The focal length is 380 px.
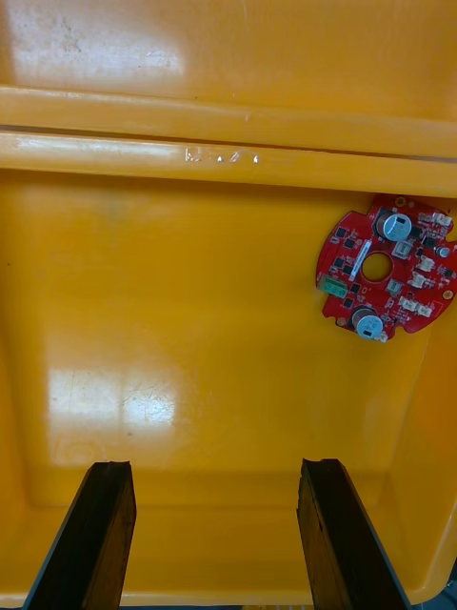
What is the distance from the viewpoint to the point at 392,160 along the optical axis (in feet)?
0.54

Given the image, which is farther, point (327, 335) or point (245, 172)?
point (327, 335)

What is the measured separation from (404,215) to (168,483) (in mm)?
266

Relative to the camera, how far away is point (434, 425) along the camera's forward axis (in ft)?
0.87

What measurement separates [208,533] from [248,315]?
0.18 m

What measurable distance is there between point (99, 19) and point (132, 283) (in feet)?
0.48

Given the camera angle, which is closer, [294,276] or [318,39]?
[318,39]

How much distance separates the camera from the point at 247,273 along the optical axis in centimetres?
24.7

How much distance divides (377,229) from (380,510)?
0.24 meters

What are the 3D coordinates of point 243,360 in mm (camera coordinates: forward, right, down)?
(270, 17, 47)

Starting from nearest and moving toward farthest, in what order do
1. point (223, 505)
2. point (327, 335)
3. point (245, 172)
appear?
point (245, 172)
point (327, 335)
point (223, 505)

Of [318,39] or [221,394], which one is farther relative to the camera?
[221,394]

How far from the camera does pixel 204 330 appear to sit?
0.26m

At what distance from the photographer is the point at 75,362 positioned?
26.5cm

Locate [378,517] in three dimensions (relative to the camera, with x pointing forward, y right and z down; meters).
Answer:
(0.315, 0.136, 0.189)

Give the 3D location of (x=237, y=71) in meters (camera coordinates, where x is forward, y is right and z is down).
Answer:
(0.207, 0.010, -0.125)

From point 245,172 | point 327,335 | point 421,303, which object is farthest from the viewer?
point 327,335

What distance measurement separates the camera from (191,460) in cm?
30.0

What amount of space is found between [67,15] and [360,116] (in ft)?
0.53

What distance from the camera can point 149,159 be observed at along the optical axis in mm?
161

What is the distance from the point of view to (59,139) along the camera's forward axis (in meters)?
0.16

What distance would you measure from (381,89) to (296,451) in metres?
0.26

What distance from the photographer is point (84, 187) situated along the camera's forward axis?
223 millimetres
